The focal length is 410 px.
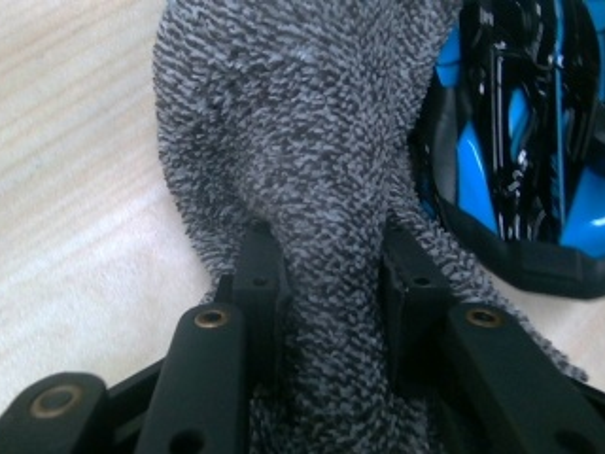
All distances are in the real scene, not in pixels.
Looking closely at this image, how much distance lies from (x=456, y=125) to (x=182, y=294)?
3.47 inches

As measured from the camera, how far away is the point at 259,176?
7.7 centimetres

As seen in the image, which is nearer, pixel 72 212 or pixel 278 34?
pixel 278 34

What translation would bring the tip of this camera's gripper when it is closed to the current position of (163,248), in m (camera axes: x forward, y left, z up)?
(0.003, 0.045, 0.001)

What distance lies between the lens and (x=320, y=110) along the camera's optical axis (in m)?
0.073

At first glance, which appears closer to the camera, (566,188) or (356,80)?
(356,80)

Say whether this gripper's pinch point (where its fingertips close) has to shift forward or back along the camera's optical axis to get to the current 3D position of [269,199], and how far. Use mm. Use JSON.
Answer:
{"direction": "back", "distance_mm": 38}

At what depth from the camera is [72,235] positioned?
0.112 metres

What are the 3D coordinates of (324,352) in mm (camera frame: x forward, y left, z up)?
(70, -4, -21)

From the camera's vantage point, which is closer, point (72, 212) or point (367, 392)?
point (367, 392)

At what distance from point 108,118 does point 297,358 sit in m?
0.094

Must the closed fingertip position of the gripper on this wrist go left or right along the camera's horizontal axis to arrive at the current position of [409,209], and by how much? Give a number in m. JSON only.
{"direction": "right", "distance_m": 0.020}

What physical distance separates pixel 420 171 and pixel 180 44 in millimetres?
63

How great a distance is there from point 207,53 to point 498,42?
3.28 inches

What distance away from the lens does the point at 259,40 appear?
0.249 ft

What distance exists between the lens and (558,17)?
116 millimetres

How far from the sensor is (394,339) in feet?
0.229

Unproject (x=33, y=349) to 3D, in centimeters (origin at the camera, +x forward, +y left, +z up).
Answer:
(10.4, 7.1, -3.2)

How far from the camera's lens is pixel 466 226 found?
0.098 metres

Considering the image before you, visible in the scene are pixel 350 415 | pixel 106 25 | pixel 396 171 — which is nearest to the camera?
pixel 350 415

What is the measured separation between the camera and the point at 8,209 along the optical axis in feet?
0.360

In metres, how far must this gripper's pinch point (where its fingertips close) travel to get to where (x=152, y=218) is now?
0.050

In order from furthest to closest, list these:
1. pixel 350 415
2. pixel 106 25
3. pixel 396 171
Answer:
pixel 106 25, pixel 396 171, pixel 350 415

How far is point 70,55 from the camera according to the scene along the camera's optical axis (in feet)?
0.400

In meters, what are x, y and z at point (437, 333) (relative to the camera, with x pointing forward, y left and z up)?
(0.068, -0.022, -0.018)

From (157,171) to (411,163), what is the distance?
2.84 inches

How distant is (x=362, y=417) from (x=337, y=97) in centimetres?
5.5
